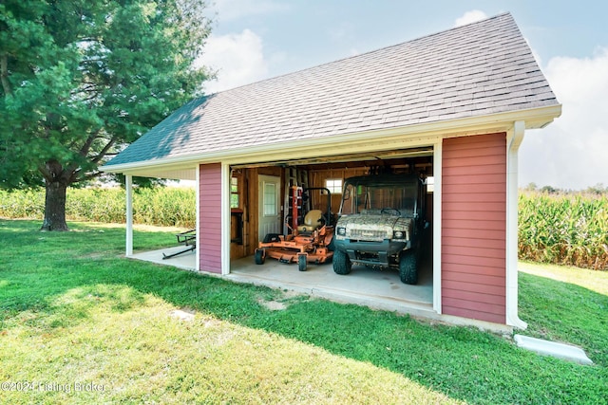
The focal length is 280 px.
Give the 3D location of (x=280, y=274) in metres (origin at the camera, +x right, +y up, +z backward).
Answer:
(-0.47, -1.45, -5.57)

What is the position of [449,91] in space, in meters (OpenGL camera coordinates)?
(2.07, 1.58, -3.93)

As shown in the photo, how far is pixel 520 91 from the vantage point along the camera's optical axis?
3221mm

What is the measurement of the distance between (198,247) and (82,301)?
2.31 meters

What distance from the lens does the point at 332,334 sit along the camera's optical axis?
3123 millimetres

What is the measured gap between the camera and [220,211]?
19.0ft

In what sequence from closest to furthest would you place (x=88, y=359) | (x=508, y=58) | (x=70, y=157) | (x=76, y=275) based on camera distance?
(x=88, y=359) → (x=508, y=58) → (x=76, y=275) → (x=70, y=157)

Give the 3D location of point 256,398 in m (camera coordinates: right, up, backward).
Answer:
(-0.36, -1.52, -2.15)

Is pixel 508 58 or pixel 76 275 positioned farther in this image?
pixel 76 275

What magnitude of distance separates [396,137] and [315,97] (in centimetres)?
253

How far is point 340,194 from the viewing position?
8703mm

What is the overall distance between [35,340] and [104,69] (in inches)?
424

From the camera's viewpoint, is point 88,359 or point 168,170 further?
point 168,170

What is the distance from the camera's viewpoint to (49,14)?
28.7 ft

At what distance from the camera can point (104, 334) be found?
10.2ft

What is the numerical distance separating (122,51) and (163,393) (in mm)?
11278

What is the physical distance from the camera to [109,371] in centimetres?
249

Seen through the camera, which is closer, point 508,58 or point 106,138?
point 508,58

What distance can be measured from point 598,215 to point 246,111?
8.77 metres

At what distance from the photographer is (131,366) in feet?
8.34

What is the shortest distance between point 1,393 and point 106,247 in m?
7.37

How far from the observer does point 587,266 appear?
264 inches

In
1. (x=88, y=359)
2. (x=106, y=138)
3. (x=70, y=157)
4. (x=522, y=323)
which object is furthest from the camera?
(x=106, y=138)
